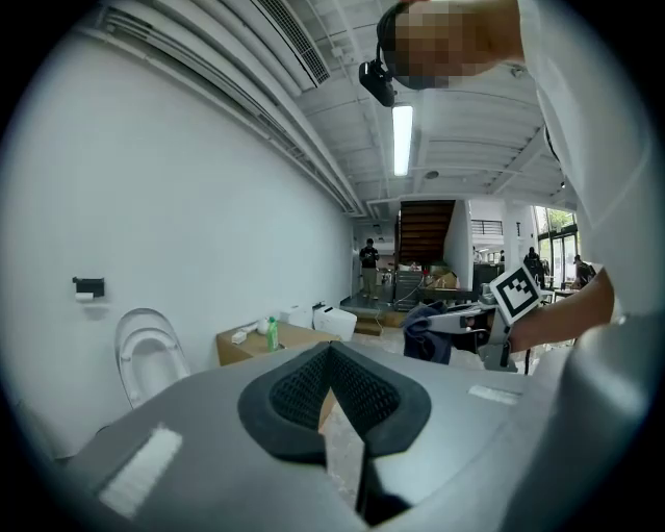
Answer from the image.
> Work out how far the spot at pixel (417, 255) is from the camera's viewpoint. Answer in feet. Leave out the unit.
14.8
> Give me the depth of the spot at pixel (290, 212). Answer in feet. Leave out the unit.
6.1
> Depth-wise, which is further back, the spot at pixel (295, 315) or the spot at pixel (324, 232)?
spot at pixel (324, 232)
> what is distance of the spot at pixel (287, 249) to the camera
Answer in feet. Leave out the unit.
6.0
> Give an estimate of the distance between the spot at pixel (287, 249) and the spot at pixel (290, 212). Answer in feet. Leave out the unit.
1.5
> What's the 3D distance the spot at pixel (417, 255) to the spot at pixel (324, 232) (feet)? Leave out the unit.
10.9
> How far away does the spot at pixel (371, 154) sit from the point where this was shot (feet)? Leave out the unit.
6.7
